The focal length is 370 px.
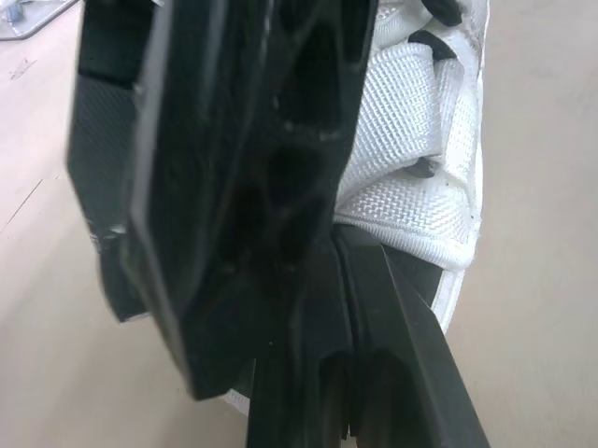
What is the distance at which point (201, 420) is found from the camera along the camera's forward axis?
8.9 centimetres

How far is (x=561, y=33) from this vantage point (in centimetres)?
14.0

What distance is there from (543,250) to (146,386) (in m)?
0.111

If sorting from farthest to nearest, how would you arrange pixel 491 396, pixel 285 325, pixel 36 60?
pixel 36 60
pixel 491 396
pixel 285 325

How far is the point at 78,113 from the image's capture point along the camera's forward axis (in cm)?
6.6

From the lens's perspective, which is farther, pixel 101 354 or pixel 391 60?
pixel 101 354

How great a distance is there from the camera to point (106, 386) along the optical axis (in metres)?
0.101

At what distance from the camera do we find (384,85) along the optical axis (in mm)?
83

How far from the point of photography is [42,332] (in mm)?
118

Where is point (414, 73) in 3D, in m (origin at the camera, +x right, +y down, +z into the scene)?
(0.027, -0.035, 0.086)

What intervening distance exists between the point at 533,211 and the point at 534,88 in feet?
0.179

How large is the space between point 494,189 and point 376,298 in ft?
0.225

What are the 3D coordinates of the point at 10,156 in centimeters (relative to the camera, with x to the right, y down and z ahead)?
(-15.3, -3.5, 19.2)

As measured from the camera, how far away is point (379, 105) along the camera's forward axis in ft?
0.270

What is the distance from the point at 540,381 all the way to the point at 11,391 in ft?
0.466

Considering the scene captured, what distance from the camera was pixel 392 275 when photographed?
0.066m

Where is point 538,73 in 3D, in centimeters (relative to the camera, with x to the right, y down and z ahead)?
(8.6, -5.4, 13.1)

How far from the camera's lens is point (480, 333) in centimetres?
8.6

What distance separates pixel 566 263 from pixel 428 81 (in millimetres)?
57

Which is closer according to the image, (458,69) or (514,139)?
(458,69)

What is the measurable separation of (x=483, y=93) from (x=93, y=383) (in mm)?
154

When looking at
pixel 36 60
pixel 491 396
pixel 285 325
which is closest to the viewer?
pixel 285 325
